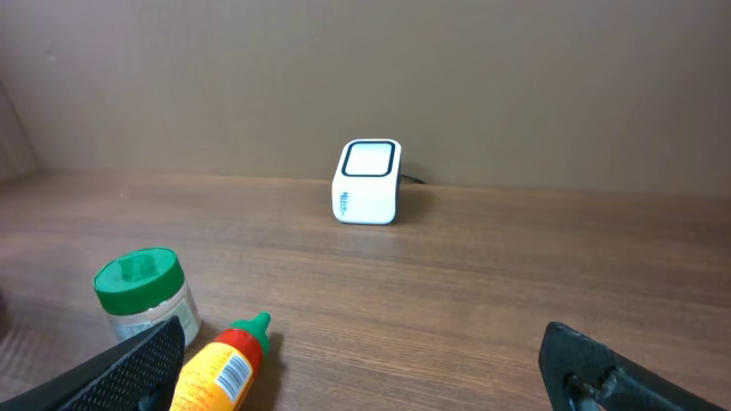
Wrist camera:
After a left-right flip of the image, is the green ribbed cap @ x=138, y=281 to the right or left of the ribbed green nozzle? Right.
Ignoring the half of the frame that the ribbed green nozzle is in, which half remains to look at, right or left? Right.
